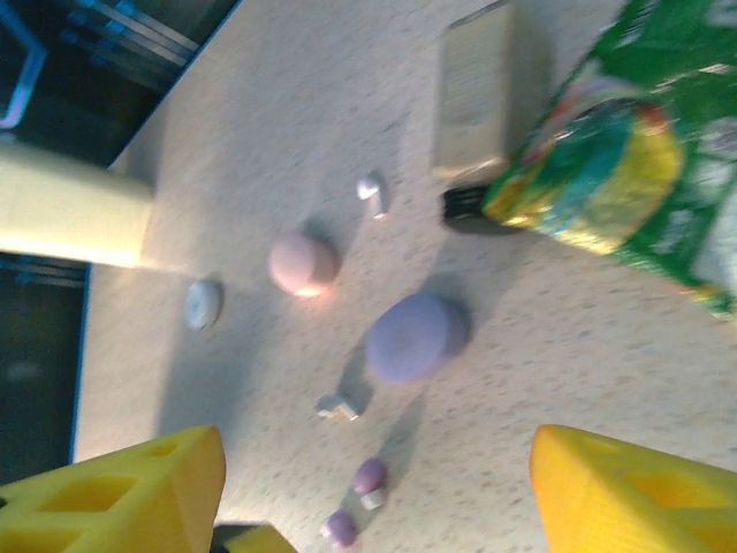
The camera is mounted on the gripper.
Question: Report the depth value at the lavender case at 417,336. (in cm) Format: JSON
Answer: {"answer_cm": 23.6}

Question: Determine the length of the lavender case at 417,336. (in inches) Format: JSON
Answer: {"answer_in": 2.4}

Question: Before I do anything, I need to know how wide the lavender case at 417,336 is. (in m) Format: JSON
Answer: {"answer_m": 0.043}

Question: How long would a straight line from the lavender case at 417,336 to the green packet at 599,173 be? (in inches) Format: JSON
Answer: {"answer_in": 4.5}

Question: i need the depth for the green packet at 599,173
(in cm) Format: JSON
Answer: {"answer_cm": 17.6}

